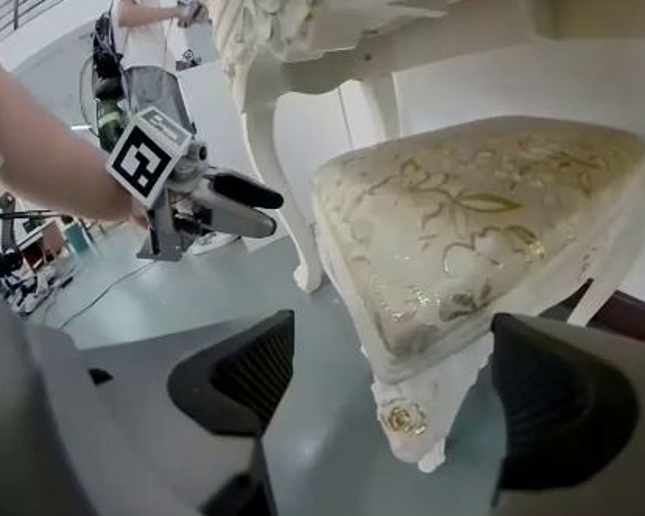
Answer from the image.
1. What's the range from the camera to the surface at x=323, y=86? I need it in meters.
approximately 0.466 meters
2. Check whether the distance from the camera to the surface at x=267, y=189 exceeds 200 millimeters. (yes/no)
yes
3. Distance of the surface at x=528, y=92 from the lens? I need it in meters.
approximately 0.219 meters
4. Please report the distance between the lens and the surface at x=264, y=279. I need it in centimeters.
approximately 87.4 centimeters
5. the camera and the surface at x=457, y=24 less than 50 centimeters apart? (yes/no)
yes
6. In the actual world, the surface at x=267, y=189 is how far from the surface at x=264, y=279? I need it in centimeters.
approximately 59.2 centimeters
